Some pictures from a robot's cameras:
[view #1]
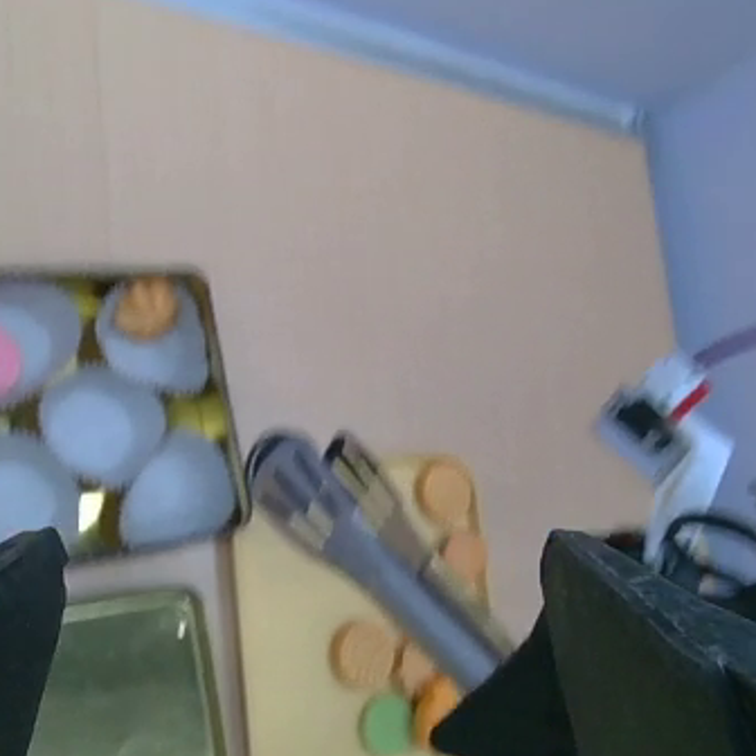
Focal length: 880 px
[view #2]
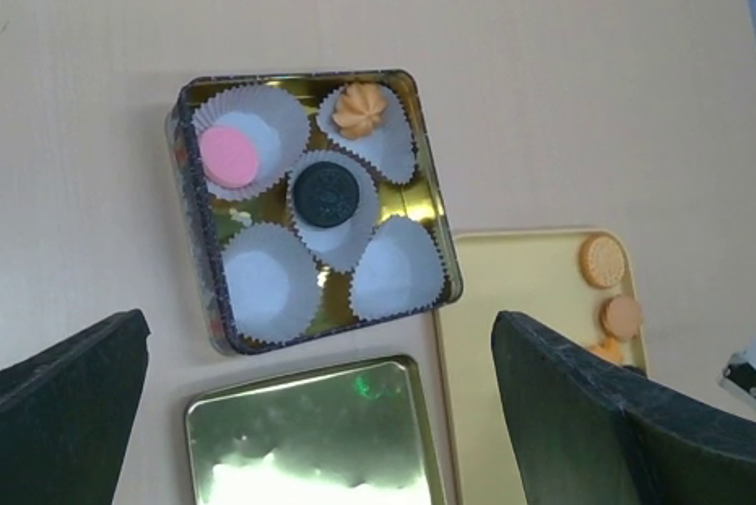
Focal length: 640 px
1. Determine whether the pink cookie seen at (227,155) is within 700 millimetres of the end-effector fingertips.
Yes
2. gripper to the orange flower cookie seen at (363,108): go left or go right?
Right
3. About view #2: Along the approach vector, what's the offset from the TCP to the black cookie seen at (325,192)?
225 millimetres
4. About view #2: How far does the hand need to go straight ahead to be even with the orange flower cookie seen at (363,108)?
287 millimetres
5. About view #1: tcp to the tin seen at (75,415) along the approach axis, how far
268 millimetres
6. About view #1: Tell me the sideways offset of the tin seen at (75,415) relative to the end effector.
Left: 150 millimetres
